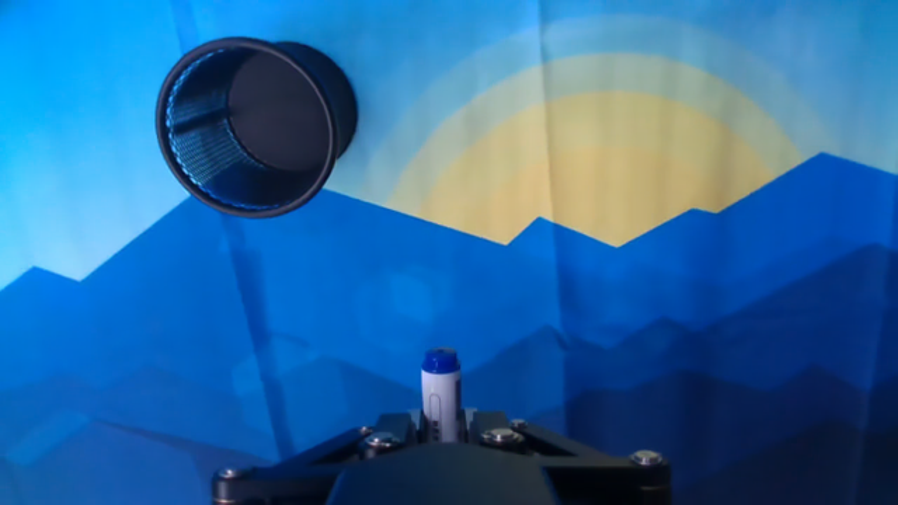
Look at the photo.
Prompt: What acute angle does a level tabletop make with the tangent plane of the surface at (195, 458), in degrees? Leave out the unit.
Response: 0

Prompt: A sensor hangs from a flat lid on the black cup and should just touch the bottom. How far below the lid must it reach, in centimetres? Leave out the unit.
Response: 9.2

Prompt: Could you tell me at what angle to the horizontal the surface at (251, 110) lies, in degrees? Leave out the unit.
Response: 1

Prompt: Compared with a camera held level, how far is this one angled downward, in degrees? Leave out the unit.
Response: 72

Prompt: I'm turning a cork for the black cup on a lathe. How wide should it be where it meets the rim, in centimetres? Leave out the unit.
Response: 8.3

